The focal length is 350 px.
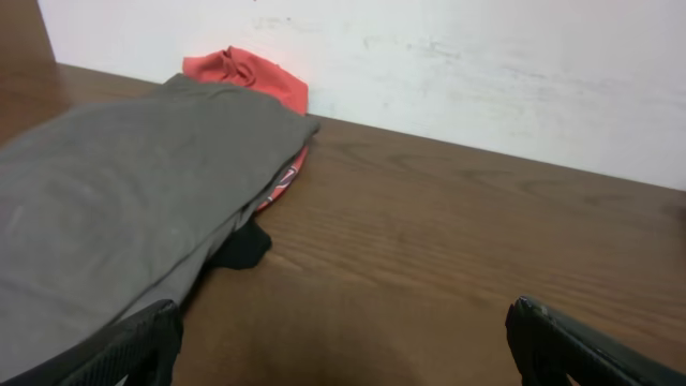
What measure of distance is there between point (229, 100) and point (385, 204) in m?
0.26

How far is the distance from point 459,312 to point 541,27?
0.43 metres

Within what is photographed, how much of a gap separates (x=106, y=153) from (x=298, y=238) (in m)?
0.22

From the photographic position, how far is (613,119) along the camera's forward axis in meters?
0.56

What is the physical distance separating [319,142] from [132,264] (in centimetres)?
33.1

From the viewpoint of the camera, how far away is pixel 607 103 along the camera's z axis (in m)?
0.55

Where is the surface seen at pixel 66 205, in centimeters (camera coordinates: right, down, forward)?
(-23.8, 1.0, 29.3)

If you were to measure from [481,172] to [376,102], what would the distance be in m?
0.21

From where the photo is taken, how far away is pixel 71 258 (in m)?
0.25

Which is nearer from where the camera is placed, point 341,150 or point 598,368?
point 598,368

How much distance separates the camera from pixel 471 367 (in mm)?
276

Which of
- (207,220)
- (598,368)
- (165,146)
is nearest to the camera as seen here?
(598,368)

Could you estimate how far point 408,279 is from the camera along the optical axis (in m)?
0.34

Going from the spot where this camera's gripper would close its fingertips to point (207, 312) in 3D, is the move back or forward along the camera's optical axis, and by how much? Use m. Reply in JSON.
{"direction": "forward", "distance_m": 0.179}

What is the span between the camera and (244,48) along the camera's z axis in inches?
22.24

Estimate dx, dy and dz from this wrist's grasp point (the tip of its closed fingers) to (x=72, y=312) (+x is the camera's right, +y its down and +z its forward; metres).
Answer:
(-0.177, 0.044, 0.129)

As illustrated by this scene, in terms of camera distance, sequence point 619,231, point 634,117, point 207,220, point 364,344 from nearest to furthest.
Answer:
point 364,344, point 207,220, point 619,231, point 634,117

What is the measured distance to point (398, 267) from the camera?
13.79 inches

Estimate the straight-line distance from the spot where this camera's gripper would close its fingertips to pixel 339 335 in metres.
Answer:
0.20

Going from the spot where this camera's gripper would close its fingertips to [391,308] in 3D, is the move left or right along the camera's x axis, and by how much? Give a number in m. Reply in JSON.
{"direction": "right", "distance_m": 0.042}

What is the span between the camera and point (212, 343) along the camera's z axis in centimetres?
25.6

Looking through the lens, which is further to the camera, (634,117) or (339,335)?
(634,117)

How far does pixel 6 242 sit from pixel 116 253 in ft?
0.25

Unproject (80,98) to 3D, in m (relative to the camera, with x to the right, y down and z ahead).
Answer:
(-0.403, -0.145, 0.524)

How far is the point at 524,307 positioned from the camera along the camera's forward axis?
0.288 feet

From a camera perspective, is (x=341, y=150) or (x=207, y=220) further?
(x=341, y=150)

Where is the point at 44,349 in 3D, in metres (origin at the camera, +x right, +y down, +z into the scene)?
(-0.180, 0.093, 0.206)
